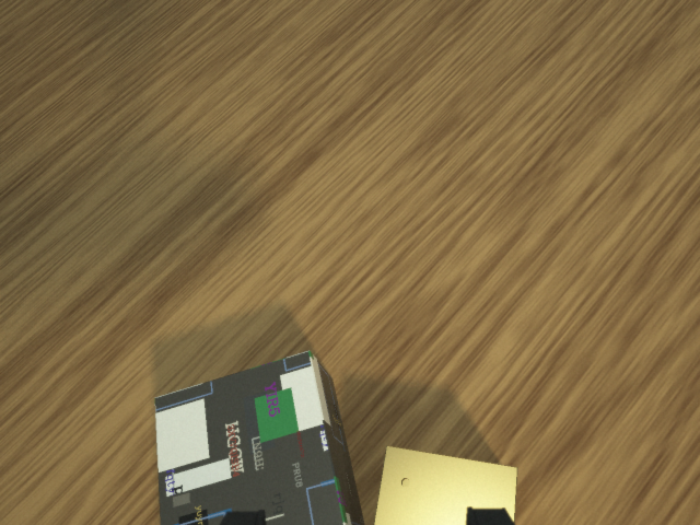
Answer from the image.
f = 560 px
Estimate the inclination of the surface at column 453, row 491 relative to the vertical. 90 deg
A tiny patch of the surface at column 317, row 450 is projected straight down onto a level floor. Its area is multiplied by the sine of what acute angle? 90 deg
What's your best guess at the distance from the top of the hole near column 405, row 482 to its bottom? 0.4 cm
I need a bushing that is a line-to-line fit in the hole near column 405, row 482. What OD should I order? 0.5 cm
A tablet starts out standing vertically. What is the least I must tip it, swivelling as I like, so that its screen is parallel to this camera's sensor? 59 deg
